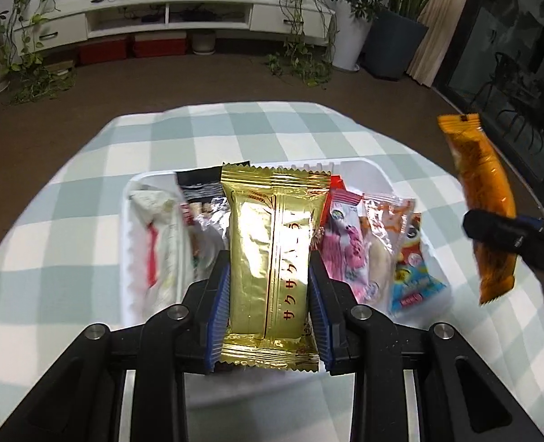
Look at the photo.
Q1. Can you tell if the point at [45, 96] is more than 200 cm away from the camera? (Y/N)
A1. N.

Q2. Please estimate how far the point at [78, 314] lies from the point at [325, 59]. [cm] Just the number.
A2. 204.2

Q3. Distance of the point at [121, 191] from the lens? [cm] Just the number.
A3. 26.5

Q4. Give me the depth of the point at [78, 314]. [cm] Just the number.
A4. 18.2

